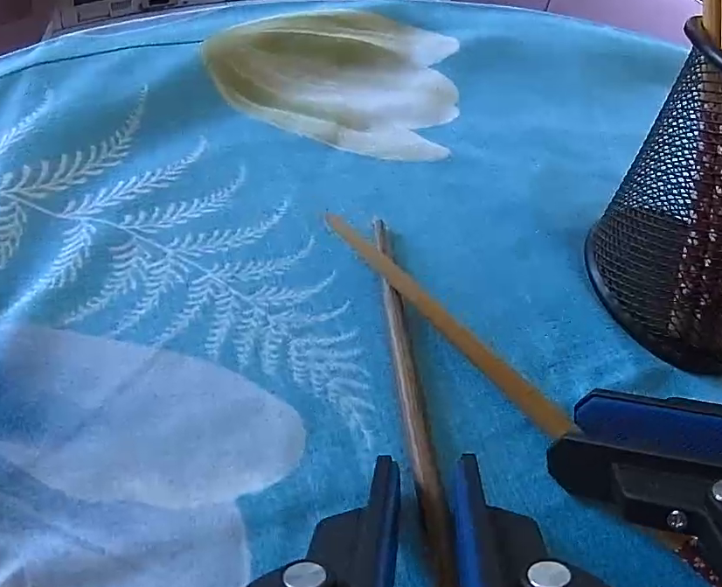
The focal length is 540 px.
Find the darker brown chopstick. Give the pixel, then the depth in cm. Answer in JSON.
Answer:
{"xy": [411, 373], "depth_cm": 14.8}

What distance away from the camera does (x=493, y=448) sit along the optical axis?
0.137 m

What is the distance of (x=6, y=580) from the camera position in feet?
0.316

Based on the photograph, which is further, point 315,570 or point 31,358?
point 31,358

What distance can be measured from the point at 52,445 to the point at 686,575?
0.177 m

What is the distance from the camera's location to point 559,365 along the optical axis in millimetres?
158

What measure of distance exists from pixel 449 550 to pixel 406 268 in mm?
91

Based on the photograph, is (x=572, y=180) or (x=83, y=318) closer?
(x=83, y=318)

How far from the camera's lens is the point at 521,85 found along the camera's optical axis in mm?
269

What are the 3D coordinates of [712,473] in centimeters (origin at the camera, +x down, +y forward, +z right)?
(4.0, 9.8, 7.9)

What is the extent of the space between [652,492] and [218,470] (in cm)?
10.4

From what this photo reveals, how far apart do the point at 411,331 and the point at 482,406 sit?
3.1 centimetres

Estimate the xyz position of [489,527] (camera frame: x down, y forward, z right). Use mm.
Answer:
(43, 90, 23)

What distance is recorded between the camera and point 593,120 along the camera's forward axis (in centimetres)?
26.2

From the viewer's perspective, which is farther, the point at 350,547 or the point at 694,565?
the point at 694,565

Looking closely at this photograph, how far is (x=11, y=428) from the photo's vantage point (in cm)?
12.2

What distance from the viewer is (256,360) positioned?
0.147 metres

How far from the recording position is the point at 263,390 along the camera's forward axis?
0.141 m
